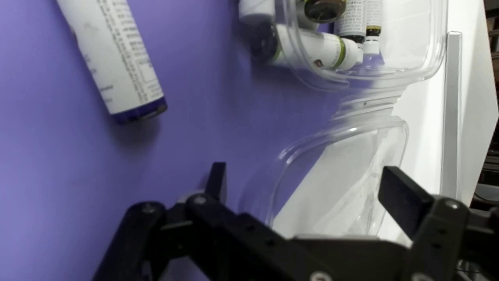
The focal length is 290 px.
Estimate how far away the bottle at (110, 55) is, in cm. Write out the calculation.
Actual span ≈ 2.3 cm
Edge pixels: (87, 66), (142, 41)
Apparent span = √((142 − 87)² + (66 − 41)²) = 60 px
Distance from the camera = focal length × actual span / apparent span = 290 × 2.3 / 60 = 11.1 cm
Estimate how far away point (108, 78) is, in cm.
11.2
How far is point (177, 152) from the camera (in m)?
0.154
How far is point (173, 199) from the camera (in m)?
0.155
